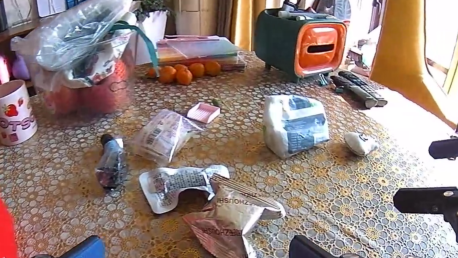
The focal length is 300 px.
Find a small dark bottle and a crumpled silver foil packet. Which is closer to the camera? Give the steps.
Small dark bottle: pixel (111, 160), depth ≈ 35.5 cm
Crumpled silver foil packet: pixel (231, 220), depth ≈ 28.1 cm
Comparison: 28.1 < 35.5
Closer: crumpled silver foil packet
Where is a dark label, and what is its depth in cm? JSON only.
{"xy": [295, 124], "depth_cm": 41.4}
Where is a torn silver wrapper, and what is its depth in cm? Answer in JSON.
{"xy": [176, 187], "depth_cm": 35.6}
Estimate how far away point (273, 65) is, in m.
0.64
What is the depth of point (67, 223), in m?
0.33
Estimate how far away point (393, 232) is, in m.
0.31
